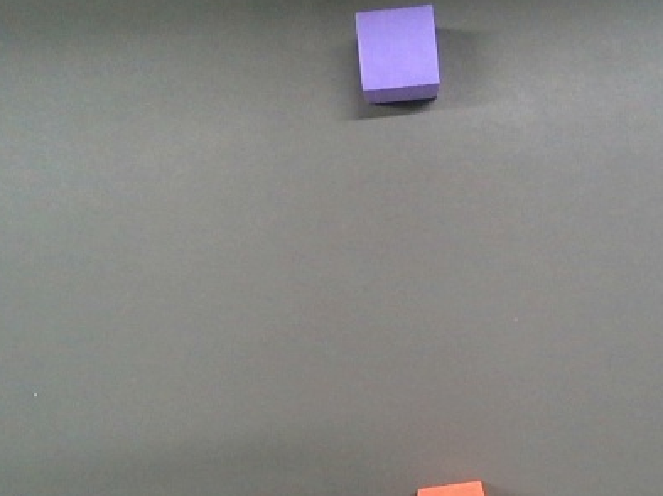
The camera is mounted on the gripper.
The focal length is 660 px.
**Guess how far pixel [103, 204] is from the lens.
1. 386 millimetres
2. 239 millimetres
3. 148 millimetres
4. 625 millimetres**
4.

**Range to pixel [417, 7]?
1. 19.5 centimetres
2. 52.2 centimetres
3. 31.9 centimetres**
2.

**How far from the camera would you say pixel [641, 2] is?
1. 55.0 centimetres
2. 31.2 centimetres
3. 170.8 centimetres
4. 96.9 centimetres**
1.

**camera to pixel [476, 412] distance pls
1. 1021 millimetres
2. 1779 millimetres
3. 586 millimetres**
3.

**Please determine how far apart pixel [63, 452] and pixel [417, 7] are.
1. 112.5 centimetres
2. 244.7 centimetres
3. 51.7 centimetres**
3.

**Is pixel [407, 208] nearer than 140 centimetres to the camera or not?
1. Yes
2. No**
1.

